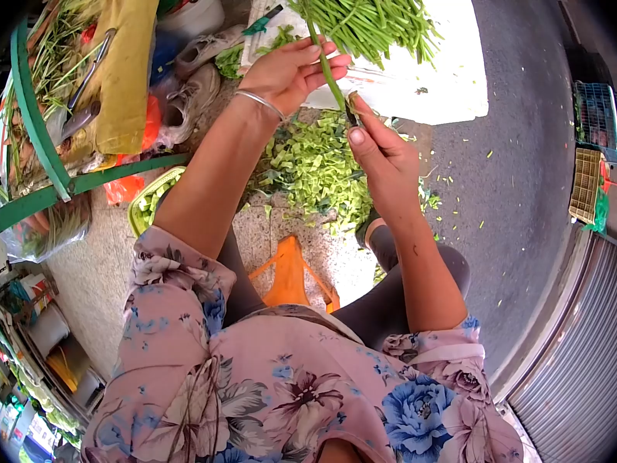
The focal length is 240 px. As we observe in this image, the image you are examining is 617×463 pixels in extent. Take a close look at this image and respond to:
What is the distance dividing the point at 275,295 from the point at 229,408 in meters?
0.390

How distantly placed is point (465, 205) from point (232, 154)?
1.160 m

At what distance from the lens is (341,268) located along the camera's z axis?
2.656 feet

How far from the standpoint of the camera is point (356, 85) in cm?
42.9

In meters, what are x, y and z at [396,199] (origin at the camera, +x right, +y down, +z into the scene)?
(0.087, -0.033, 0.223)

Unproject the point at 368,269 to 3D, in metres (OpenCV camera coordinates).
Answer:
(0.211, 0.133, 0.808)

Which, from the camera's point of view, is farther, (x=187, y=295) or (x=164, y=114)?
(x=164, y=114)

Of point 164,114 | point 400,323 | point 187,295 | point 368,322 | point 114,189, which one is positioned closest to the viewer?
point 187,295

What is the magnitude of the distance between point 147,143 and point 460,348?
0.769m

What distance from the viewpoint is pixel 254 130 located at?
217mm

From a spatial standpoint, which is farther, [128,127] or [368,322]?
[368,322]

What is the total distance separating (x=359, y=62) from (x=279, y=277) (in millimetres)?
524

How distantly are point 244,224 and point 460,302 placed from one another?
2.126 feet

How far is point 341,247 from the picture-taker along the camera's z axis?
786 mm

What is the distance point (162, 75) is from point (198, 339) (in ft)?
2.359

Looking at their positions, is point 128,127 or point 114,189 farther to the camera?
point 114,189

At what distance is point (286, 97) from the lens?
0.217 m

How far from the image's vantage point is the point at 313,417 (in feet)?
0.416

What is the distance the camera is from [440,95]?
0.408 m

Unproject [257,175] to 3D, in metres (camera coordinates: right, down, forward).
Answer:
(-0.154, -0.171, 0.697)

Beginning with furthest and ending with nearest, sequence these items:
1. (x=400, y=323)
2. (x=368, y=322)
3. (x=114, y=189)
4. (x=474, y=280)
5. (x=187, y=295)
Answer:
(x=474, y=280) > (x=114, y=189) > (x=368, y=322) > (x=400, y=323) > (x=187, y=295)

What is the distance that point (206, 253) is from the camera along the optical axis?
24.5 centimetres

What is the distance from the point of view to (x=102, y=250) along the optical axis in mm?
744
